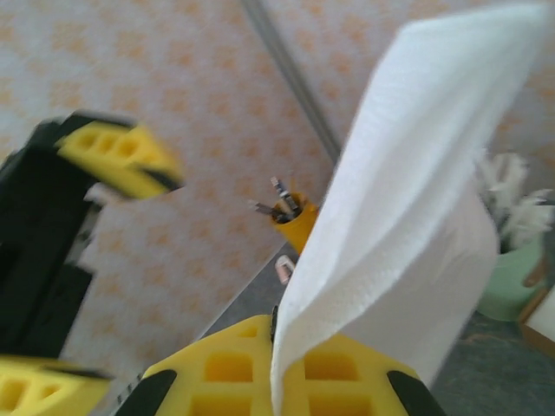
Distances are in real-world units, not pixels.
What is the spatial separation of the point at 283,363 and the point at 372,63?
0.65m

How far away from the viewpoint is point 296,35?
71.5 centimetres

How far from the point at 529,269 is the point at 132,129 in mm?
453

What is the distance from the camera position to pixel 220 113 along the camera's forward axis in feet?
2.43

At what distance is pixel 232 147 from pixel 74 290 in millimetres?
605

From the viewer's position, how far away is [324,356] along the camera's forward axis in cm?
7.0

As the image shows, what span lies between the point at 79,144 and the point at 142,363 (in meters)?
0.76

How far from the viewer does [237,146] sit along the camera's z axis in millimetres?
783

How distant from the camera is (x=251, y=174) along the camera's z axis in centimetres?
82.4

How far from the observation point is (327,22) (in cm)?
62.6

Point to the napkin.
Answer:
[408, 199]

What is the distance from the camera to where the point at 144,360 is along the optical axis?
2.586ft

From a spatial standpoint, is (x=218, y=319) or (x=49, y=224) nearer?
(x=49, y=224)

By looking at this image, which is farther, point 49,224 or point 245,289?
point 245,289

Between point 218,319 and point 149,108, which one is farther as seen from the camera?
point 218,319

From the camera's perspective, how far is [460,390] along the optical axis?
448 millimetres

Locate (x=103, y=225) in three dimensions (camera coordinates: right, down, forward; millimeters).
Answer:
(-350, 41, 665)

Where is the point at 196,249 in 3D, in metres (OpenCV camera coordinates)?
(-0.198, 0.103, 0.792)
